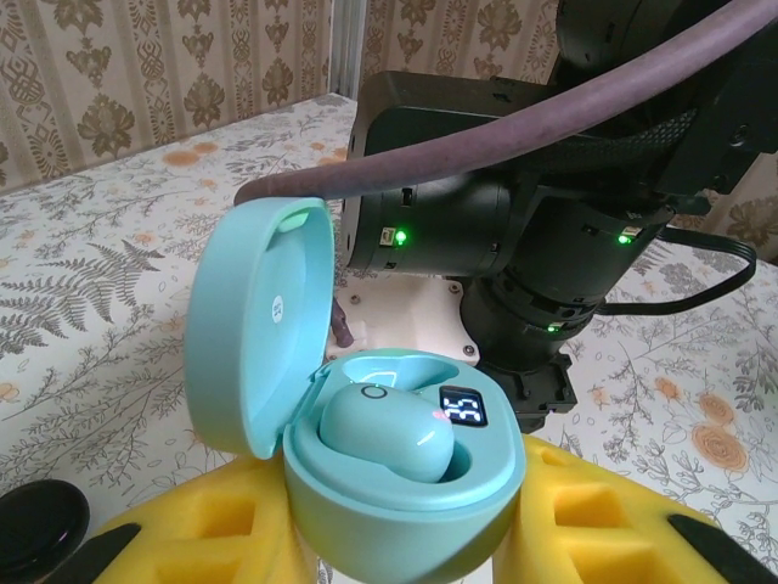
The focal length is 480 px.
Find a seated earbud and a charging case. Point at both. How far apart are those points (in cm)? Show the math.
Seated earbud: pixel (387, 426), depth ≈ 6.8 cm
Charging case: pixel (260, 388), depth ≈ 7.8 cm
Difference across the image ≈ 2.1 cm
Depth difference = 7.8 − 6.8 = 1.0 cm
Total distance = √(difference across the image² + depth difference²) = √(2.1² + 1.0²) = 2.3 cm
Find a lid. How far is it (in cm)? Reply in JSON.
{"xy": [44, 514], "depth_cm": 23.6}
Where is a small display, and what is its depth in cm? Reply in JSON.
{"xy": [460, 402], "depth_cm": 8.8}
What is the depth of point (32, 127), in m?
0.489
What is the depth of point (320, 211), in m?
0.091
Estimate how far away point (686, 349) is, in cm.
43.3
